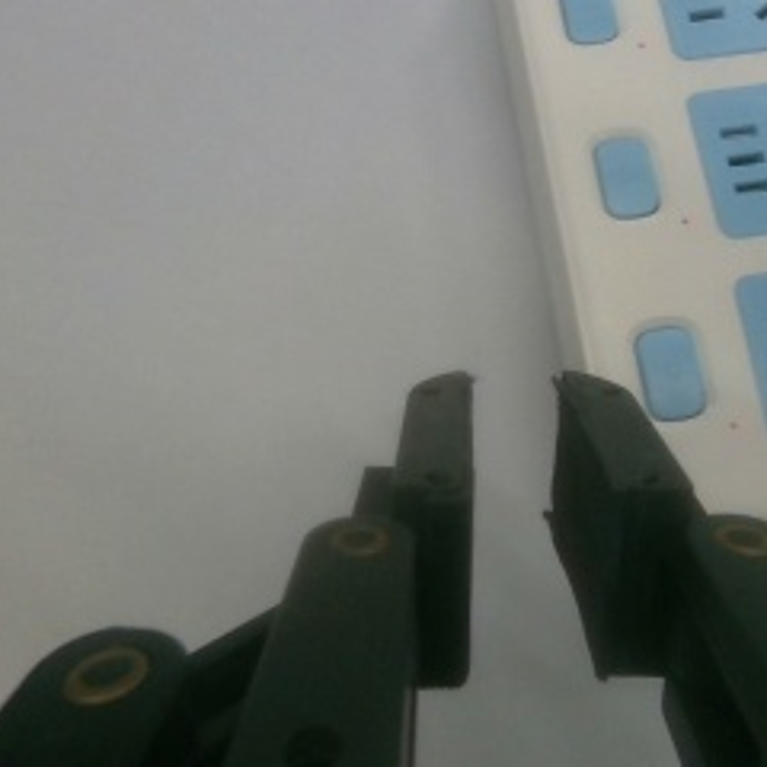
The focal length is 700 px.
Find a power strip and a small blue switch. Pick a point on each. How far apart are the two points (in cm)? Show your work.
Power strip: at (743, 302), depth ≈ 13.5 cm
Small blue switch: at (666, 349), depth ≈ 13.2 cm
Difference in the image plane ≈ 1.8 cm
Depth difference = 13.5 − 13.2 = 0.3 cm
Distance = √(difference in the image plane² + depth difference²) = √(1.8² + 0.3²) = 1.8 cm
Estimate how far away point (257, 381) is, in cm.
16.4
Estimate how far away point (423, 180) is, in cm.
17.5
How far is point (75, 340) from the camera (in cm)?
16.8
